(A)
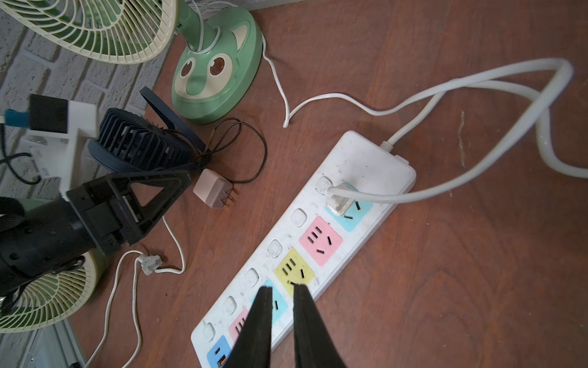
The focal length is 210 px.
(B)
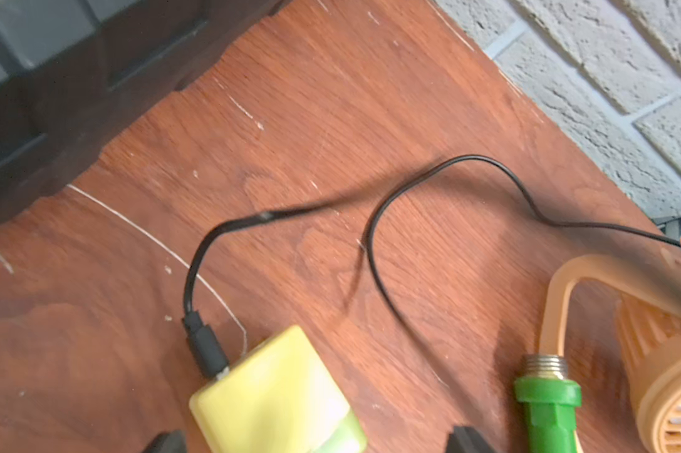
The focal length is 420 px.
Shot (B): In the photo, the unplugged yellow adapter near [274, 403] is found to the left of the gripper.
